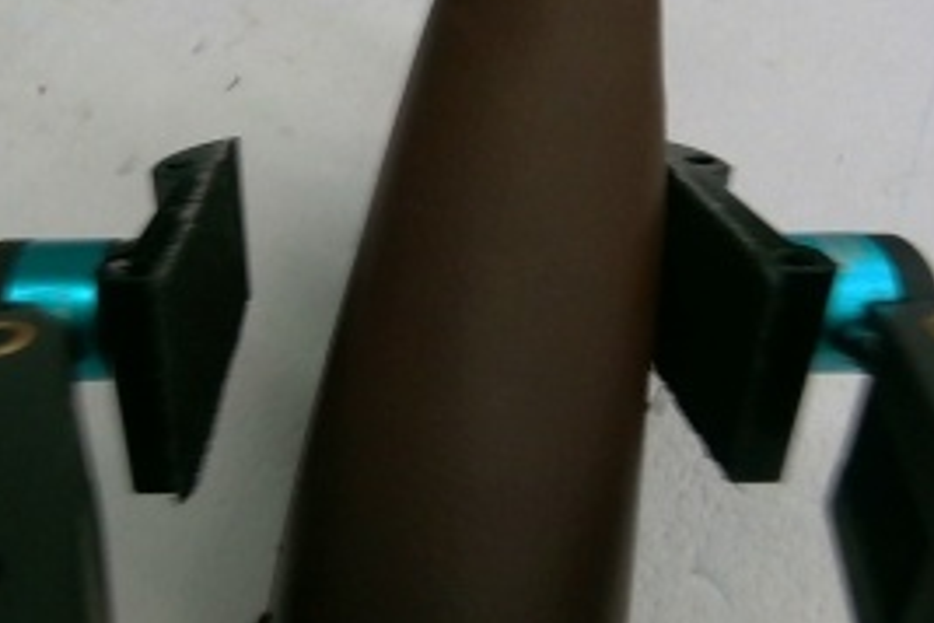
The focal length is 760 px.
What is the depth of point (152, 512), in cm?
13.1
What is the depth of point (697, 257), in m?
0.088
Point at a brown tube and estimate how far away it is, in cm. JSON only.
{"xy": [460, 523], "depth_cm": 6.7}
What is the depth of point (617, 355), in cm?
7.9
